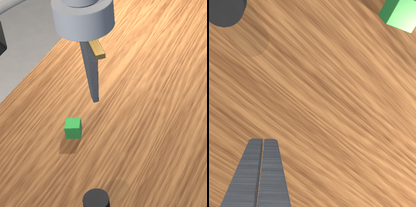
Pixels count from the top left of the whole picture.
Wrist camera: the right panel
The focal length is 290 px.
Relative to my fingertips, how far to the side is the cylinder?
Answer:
left by 1.8 inches
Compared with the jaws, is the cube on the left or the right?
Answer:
right
